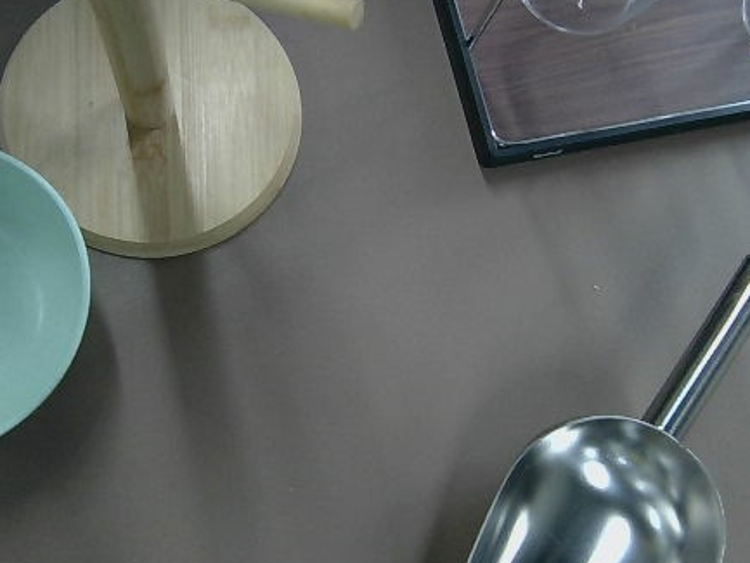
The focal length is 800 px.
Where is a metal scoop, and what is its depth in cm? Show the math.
Pixel: (600, 550)
Endpoints: (534, 440), (724, 521)
Span in pixels = sqrt((724 - 534)^2 + (521 - 440)^2) = 207 px
Real span: about 8.4 cm
Distance from the camera = focal length * real span / span in pixels = 800 * 8.4 / 207 = 32.5 cm
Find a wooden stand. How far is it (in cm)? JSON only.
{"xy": [151, 115], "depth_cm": 37.7}
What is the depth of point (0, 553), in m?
0.350
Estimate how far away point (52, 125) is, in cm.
39.0
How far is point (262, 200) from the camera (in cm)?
39.3
